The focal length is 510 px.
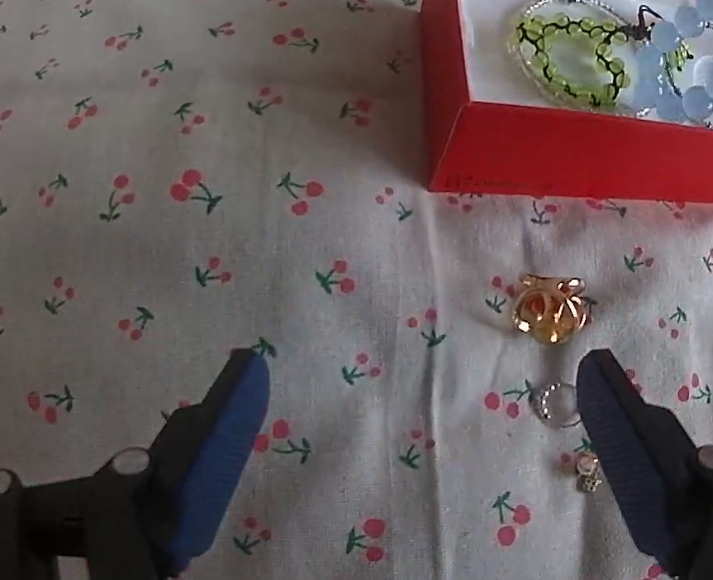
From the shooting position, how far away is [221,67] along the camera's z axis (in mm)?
180

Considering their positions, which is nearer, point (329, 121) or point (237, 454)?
point (237, 454)

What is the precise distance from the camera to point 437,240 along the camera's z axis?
173 mm

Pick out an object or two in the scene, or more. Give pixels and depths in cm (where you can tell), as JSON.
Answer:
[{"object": "cherry-print bedspread", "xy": [111, 54], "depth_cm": 18.2}, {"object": "green bracelet", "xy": [566, 54]}, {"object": "red box", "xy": [606, 166], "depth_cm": 15.8}]

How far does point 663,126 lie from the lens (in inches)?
5.14

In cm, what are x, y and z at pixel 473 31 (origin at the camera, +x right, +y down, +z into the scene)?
(4.0, -9.0, 15.8)

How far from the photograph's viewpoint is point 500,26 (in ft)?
0.53

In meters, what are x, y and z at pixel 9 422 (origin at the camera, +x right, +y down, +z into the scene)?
(-0.123, 0.050, 0.144)

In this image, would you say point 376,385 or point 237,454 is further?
point 376,385

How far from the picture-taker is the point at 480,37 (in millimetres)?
158

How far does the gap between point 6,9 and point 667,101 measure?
31.7 centimetres

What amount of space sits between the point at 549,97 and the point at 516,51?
0.069 feet

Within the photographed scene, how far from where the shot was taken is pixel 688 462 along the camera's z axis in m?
0.07

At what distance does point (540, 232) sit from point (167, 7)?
0.18 meters

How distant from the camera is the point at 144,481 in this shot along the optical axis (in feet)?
0.24

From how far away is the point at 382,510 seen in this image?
5.80 inches

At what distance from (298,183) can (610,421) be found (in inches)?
4.87

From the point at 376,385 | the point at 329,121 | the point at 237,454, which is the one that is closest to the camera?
the point at 237,454
